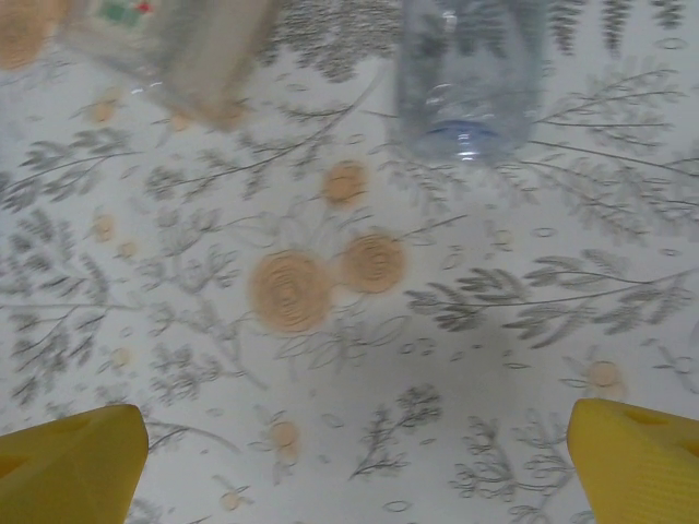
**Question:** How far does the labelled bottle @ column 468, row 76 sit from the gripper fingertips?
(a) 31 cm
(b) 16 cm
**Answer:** b

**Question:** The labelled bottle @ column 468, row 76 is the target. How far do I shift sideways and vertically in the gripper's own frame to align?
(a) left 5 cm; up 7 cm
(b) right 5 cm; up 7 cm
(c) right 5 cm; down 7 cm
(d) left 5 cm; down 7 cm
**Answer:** b

